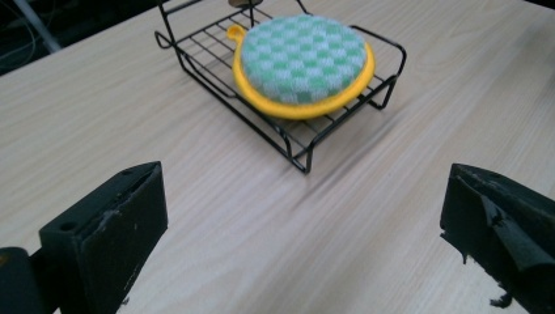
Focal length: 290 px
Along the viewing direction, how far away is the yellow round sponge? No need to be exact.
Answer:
About 219 millimetres.
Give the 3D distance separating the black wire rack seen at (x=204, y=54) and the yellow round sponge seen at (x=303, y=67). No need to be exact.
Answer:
About 170 millimetres.
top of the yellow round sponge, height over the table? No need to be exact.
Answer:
About 66 millimetres.
